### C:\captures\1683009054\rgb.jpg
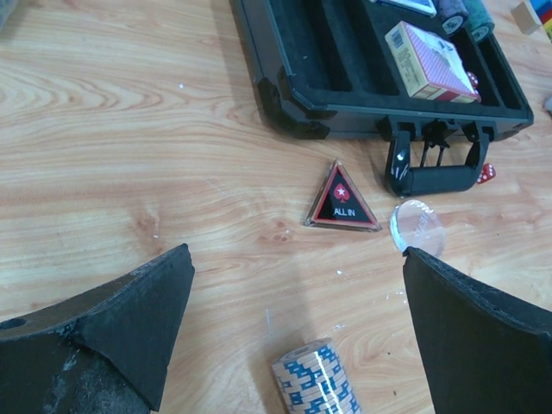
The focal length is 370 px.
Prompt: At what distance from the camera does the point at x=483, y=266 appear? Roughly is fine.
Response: ~35cm.

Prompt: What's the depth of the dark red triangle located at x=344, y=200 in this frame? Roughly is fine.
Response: ~30cm.

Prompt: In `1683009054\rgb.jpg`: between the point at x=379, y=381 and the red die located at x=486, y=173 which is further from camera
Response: The red die located at x=486, y=173.

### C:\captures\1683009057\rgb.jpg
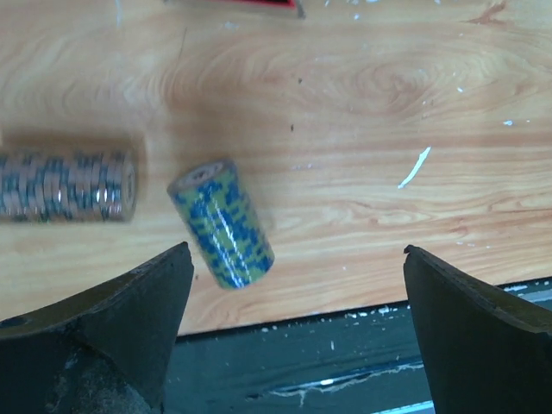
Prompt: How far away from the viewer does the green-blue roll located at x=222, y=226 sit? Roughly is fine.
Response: ~20cm.

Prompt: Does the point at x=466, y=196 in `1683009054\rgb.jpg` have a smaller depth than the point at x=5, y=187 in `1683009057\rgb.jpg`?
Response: No.

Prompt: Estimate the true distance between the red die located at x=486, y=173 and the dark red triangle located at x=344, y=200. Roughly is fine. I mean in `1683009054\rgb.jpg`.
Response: ~20cm.

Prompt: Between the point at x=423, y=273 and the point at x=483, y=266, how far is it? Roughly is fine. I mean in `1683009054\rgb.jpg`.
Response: ~28cm.

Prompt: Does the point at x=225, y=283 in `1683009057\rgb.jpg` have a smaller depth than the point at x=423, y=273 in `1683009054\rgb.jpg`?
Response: No.

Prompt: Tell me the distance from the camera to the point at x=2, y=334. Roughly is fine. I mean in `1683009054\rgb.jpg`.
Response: ~7cm.

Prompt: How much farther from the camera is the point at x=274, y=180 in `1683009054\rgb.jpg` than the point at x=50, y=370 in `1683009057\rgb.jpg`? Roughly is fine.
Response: 22cm.

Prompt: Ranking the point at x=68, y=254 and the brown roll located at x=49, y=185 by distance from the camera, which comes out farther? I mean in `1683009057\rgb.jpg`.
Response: The point at x=68, y=254.

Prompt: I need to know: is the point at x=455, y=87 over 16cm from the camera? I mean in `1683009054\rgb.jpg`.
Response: Yes.

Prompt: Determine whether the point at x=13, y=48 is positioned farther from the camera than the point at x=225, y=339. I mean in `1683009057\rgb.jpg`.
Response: No.

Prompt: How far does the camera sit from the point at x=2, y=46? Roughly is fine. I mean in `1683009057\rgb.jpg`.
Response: ~19cm.

